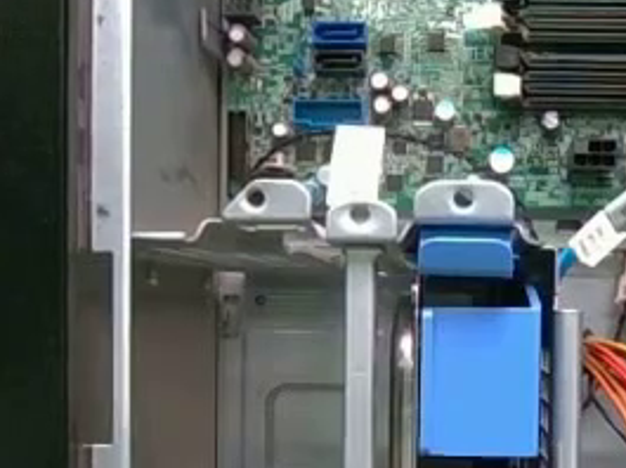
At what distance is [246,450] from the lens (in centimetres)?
32.0

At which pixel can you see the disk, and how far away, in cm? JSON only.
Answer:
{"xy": [478, 377], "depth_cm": 16.0}

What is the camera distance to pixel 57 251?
6.16 inches

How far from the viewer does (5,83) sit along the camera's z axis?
159 millimetres

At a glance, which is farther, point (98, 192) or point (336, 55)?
point (336, 55)

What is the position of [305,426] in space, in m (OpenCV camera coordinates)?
(-0.002, 0.066, 0.318)

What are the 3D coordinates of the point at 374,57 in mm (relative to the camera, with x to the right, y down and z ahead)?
(20, -56, 309)

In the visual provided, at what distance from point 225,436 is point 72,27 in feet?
0.62

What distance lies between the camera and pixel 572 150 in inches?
11.53

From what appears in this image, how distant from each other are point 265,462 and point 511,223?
186 mm

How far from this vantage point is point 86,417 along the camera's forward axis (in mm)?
158

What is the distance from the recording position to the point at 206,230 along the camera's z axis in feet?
0.57

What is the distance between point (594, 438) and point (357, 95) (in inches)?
5.45

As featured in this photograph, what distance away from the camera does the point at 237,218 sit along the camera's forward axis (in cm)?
16.7

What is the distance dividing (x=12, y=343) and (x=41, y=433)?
15 millimetres

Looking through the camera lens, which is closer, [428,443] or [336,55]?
[428,443]

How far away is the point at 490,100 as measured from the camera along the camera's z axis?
302mm

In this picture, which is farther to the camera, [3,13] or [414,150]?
[414,150]
